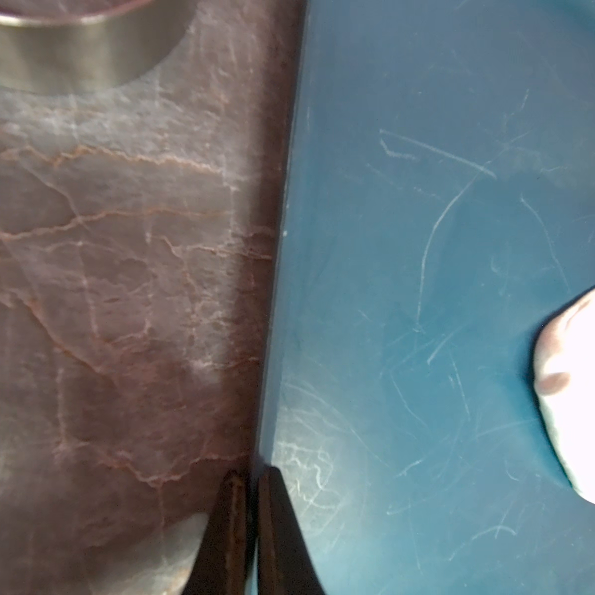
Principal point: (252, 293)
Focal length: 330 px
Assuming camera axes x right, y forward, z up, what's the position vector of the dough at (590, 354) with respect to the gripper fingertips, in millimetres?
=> (129, 32, 29)
